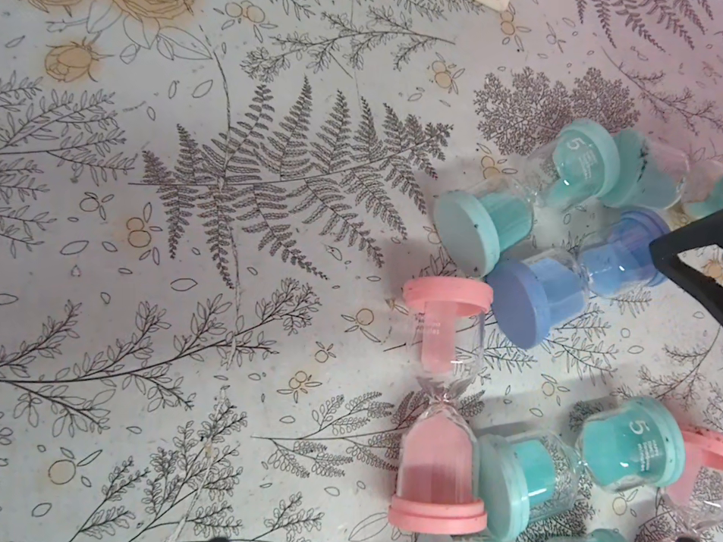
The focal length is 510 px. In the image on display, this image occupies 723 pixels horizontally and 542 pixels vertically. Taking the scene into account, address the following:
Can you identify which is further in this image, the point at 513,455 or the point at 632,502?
the point at 632,502

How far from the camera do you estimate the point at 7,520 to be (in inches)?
8.77

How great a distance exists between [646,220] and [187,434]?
9.57 inches

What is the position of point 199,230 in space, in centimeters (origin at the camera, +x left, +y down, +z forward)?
(7.1, -1.8, 25.5)

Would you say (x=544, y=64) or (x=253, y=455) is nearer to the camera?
(x=253, y=455)

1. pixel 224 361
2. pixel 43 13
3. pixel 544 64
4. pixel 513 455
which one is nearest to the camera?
pixel 513 455

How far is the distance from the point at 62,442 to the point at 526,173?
0.821ft

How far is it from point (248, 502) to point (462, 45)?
252 mm

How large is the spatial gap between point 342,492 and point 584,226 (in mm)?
190

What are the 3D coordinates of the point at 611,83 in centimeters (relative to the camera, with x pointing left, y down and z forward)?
(-16.5, -11.6, 31.1)

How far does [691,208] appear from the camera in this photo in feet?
0.99

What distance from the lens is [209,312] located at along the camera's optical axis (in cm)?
24.8

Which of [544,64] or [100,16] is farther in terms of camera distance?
[544,64]

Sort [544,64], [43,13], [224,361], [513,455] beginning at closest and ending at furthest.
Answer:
[513,455], [224,361], [43,13], [544,64]

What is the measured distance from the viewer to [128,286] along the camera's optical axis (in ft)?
0.81

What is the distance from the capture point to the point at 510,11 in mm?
308

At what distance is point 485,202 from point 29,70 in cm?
21.4

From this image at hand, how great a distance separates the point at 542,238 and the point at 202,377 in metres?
0.19

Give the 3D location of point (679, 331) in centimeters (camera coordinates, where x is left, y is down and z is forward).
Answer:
(-19.5, 3.5, 28.2)

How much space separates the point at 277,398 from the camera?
24.4 centimetres

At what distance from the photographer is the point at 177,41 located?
10.71 inches

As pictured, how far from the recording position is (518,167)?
28.7 centimetres

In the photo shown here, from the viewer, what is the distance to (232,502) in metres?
0.23
